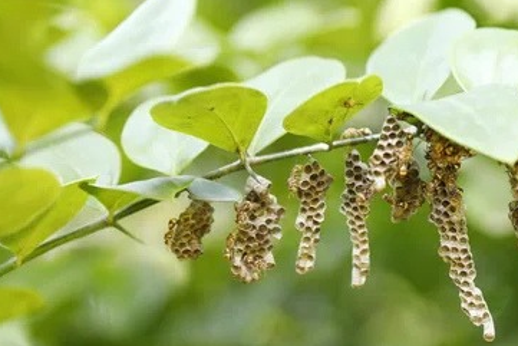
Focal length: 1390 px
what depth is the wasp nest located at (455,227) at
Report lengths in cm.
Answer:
Roughly 49.2 centimeters from the viewpoint.
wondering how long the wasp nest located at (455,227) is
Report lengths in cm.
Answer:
About 7.6 centimeters, I think.
